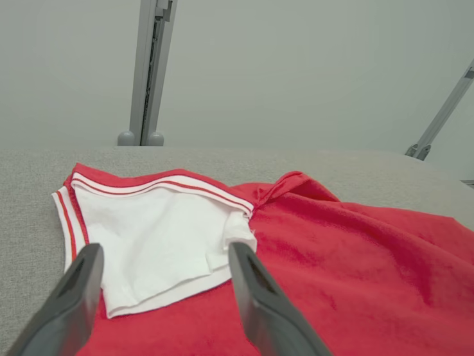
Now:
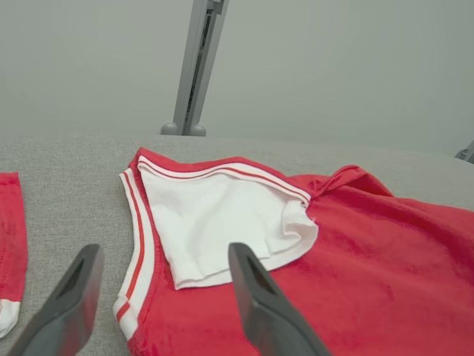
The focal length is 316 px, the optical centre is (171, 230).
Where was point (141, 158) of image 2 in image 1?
[76, 175]
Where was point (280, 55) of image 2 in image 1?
[232, 61]
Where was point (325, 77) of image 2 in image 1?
[277, 81]
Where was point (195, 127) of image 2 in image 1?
[152, 135]
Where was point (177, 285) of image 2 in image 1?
[109, 313]
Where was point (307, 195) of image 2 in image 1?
[249, 205]
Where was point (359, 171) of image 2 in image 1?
[303, 177]
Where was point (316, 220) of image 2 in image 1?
[256, 232]
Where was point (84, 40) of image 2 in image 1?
[29, 50]
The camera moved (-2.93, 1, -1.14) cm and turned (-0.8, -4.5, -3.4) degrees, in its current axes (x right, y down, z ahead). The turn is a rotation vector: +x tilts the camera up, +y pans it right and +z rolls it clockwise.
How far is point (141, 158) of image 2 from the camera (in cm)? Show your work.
In image 1: (76, 175)
Lens distortion: small
Corrected for the turn = (76, 175) rotated by (0.8, 4.5, 3.4) degrees = (106, 167)
Parallax in x = 106 − 141 = -35 px
Pixels from centre = 106 − 171 = -65 px
Depth = (focal length × move right − pixels from centre × move ahead) ÷ parallax = (316 × (-2.93) − (-65) × (-1.14)) ÷ (-35) = (-925.88 − 74.1) ÷ (-35) = -999.98 ÷ (-35) = 28.6 cm
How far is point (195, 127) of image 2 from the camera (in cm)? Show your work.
In image 1: (152, 135)
Lens distortion: small
Corrected for the turn = (152, 135) rotated by (0.8, 4.5, 3.4) degrees = (183, 130)
Parallax in x = 183 − 195 = -12 px
Pixels from centre = 183 − 171 = 12 px
Depth = (focal length × move right − pixels from centre × move ahead) ÷ parallax = (316 × (-2.93) − 12 × (-1.14)) ÷ (-12) = (-925.88 − (-13.68)) ÷ (-12) = -912.2 ÷ (-12) = 76.0 cm
